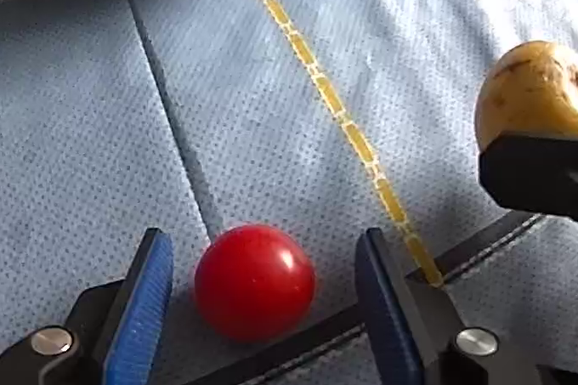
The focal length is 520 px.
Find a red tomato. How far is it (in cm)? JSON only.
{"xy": [255, 280], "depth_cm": 11.0}
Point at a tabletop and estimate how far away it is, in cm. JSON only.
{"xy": [14, 108], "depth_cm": 15.9}
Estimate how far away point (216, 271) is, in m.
0.113
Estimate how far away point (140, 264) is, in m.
0.103
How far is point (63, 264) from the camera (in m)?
0.131
